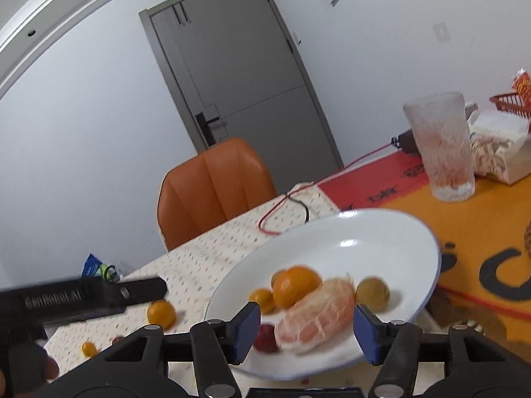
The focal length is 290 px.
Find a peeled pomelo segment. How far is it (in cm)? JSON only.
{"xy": [317, 317], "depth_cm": 20.6}
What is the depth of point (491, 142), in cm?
30.4
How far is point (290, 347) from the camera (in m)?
0.194
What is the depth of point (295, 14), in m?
1.336
